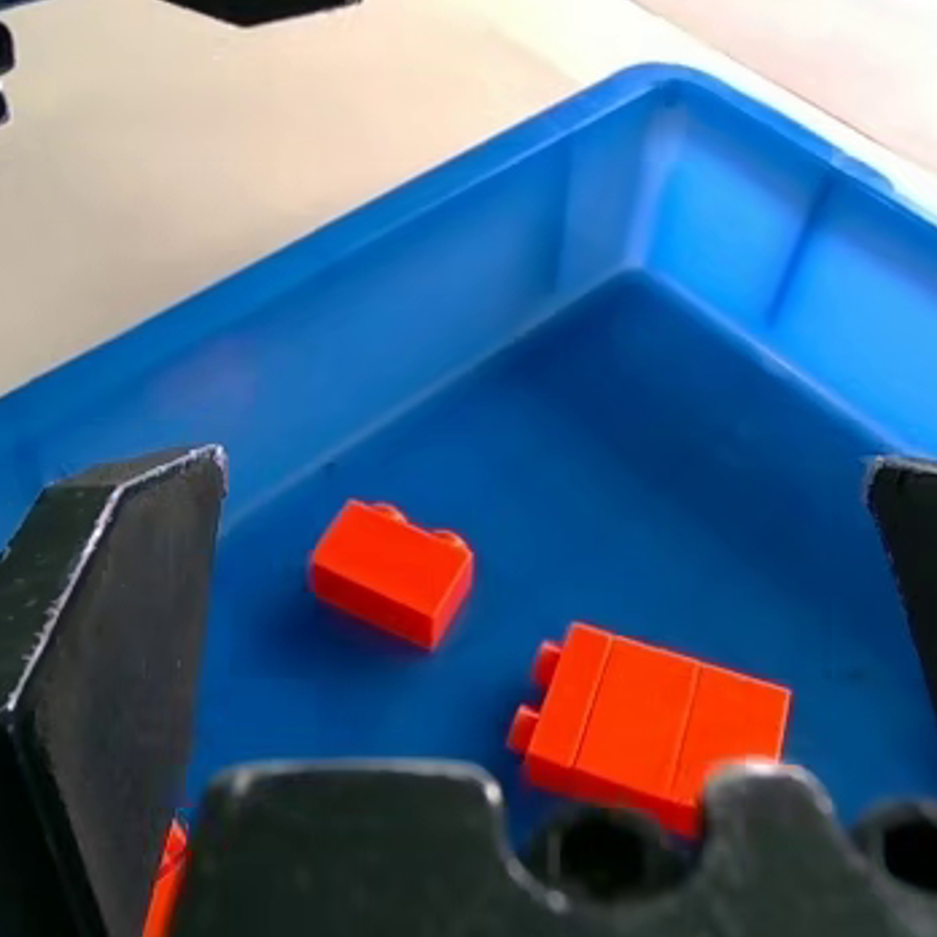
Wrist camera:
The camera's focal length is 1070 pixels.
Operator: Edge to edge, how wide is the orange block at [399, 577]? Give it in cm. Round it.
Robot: 2
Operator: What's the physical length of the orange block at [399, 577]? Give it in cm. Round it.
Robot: 3
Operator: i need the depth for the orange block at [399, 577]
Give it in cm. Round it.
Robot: 23
